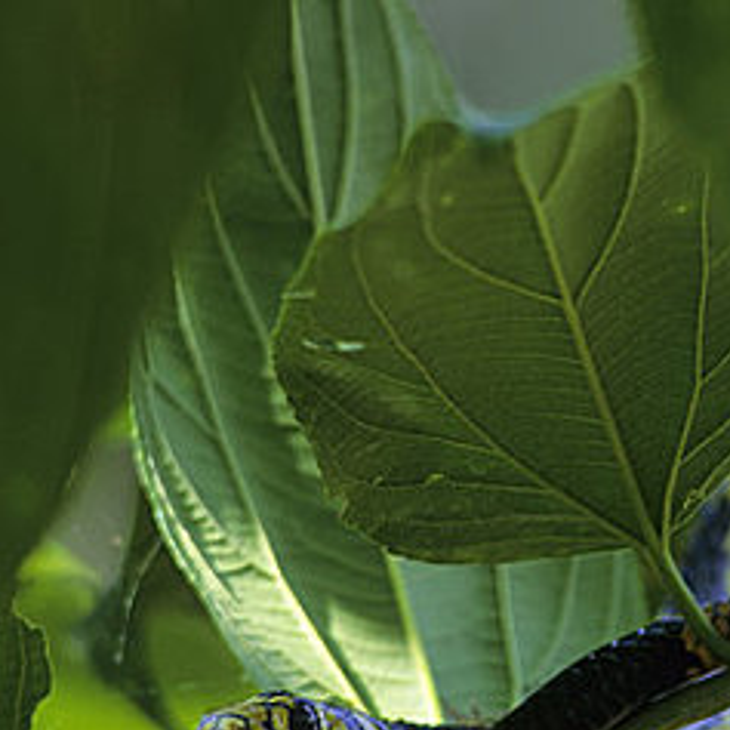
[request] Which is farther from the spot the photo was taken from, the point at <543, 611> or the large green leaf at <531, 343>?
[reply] the point at <543, 611>
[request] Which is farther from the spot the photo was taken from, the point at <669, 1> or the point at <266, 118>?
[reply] the point at <266, 118>
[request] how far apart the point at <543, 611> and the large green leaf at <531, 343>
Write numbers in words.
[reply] one hundred ninety-four millimetres
